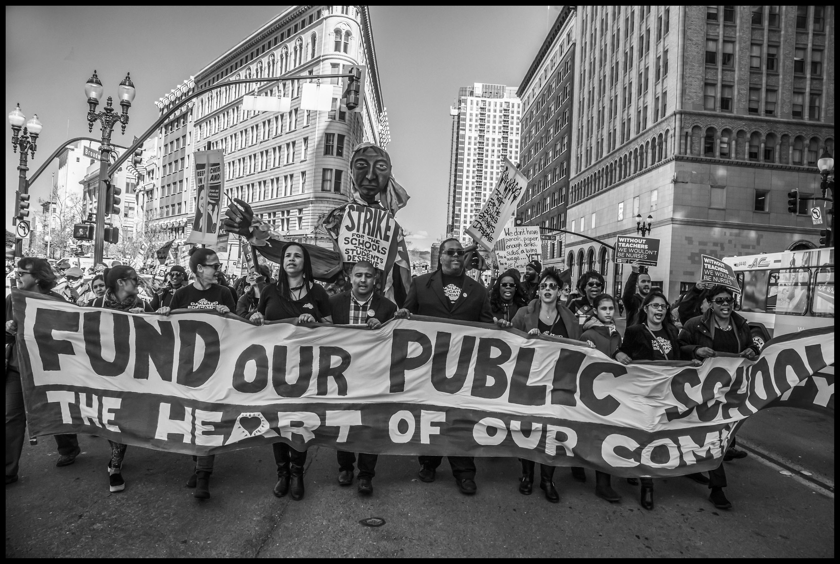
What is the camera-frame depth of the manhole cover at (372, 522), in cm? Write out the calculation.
Edges: (359, 522), (385, 522)
Real size across the line of sight ≈ 19.1 cm
Size in the image = 385 - 359 = 26 px
Focal length ≈ 490 px
Depth = focal length * real size / size in the image = 490 * 19.1 / 26 = 360.0 cm
